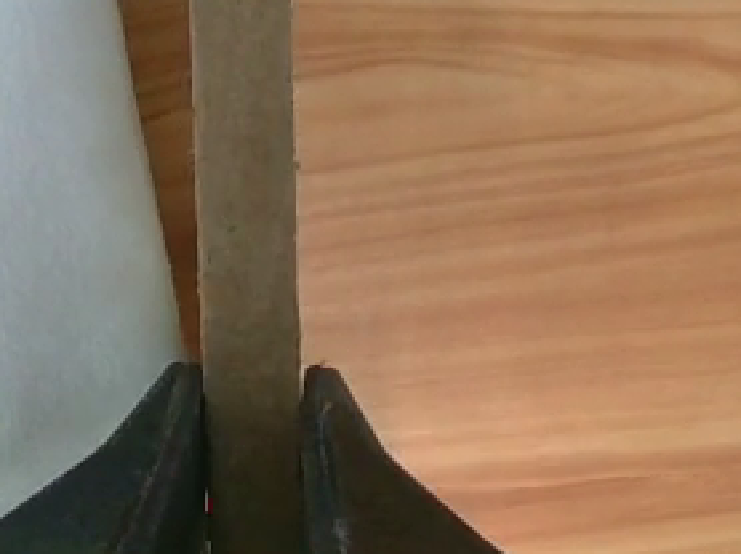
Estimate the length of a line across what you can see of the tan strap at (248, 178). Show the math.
Actual size: about 1.2 cm
Endpoints: (197, 180), (295, 178)
Apparent size = sqrt((295 - 197)^2 + (180 - 178)^2) = 98 px
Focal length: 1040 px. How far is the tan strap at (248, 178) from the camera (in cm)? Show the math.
Distance = focal length * actual size / apparent size = 1040 * 1.2 / 98 = 12.7 cm
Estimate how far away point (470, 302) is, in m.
0.29
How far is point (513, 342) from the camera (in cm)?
29.0
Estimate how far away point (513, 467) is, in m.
0.29
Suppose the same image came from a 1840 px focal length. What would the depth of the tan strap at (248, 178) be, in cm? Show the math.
Distance = focal length * actual size / apparent size = 1840 * 1.2 / 98 = 22.5 cm
